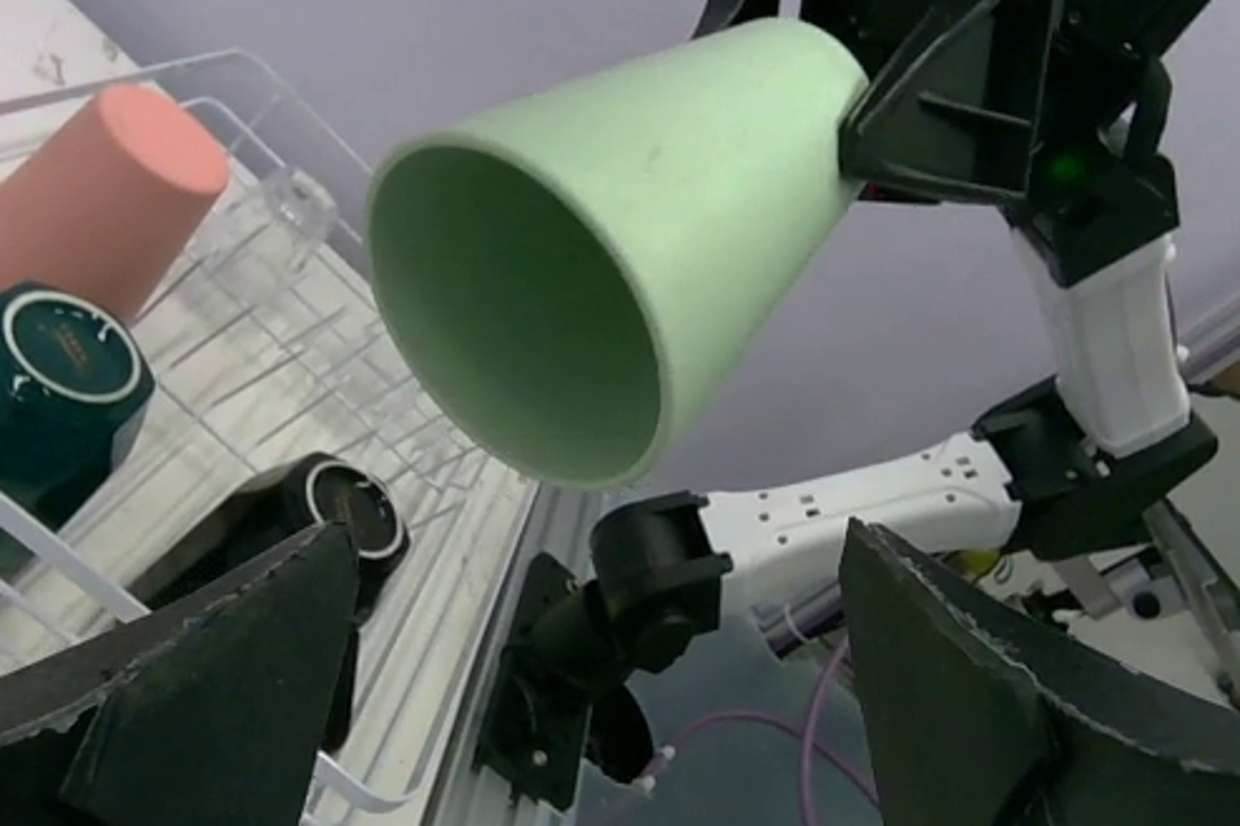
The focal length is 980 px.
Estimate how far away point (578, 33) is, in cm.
76.1
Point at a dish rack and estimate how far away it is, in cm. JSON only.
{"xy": [289, 375], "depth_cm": 64.7}
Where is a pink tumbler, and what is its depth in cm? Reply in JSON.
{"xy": [101, 212], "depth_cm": 40.0}
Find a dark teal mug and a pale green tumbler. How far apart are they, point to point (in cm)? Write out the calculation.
Dark teal mug: at (28, 382), depth ≈ 31.2 cm
Pale green tumbler: at (545, 287), depth ≈ 25.5 cm
Difference in the image plane ≈ 17.4 cm
Depth difference = 31.2 - 25.5 = 5.7 cm
Total distance = sqrt(difference in the image plane^2 + depth difference^2) = sqrt(17.4^2 + 5.7^2) = 18.3 cm
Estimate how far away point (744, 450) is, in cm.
90.8
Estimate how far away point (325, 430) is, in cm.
64.2
